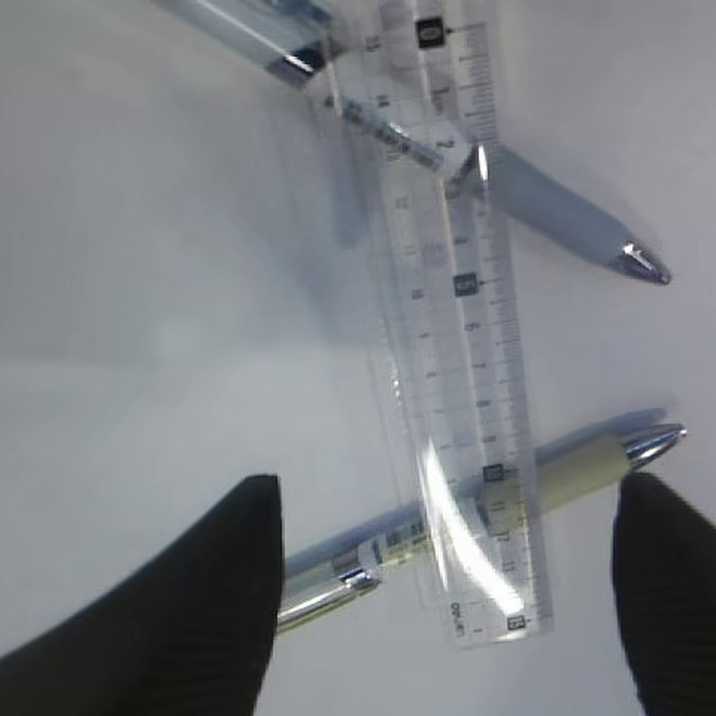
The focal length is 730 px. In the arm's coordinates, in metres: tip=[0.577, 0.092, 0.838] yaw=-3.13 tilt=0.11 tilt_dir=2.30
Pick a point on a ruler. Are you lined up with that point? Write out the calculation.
Ruler: at (413, 67)
Where the gripper would land: (431, 368)
Gap right in the image ~ -0.003 m
Gap up in the image ~ 0.066 m
Image right, in the arm's axes = (cos(yaw), sin(yaw)) = (cos(-3.13), sin(-3.13)) = (-1.000, -0.012)
Image up, in the arm's axes = (-sin(yaw), cos(yaw)) = (0.012, -1.000)
Move = gap right * image right + gap up * image up = -0.003 * (-1.000, -0.012) + 0.066 * (0.012, -1.000) = (0.004, -0.066) m
New position = tip + move = (0.577, 0.092) + (0.004, -0.066) = (0.581, 0.026) m
Distance to move = sqrt(0.004**2 + (-0.066)**2) = 0.066 m
Lined up (within 0.02 m)? 0.066 >= 0.02, so no
